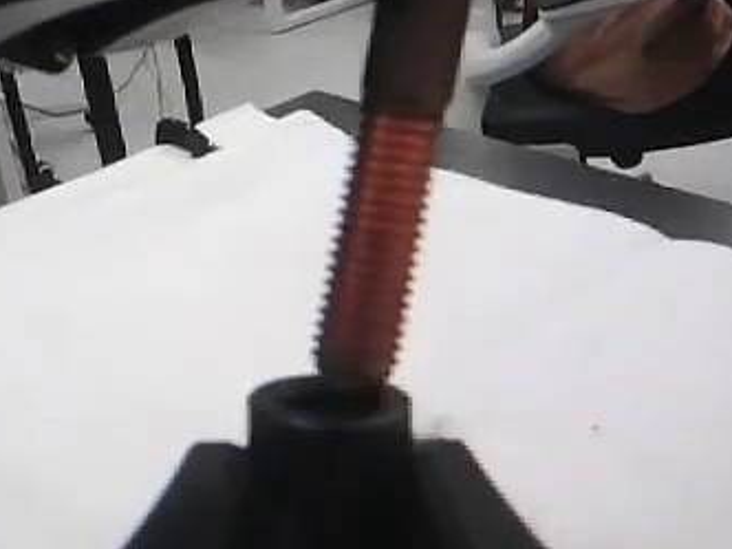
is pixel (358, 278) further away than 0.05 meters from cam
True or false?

true

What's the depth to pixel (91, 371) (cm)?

58.0

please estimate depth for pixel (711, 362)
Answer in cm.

53.9

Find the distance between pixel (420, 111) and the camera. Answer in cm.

10.6

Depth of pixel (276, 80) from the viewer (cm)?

306.8

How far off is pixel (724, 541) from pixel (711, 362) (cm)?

12.5

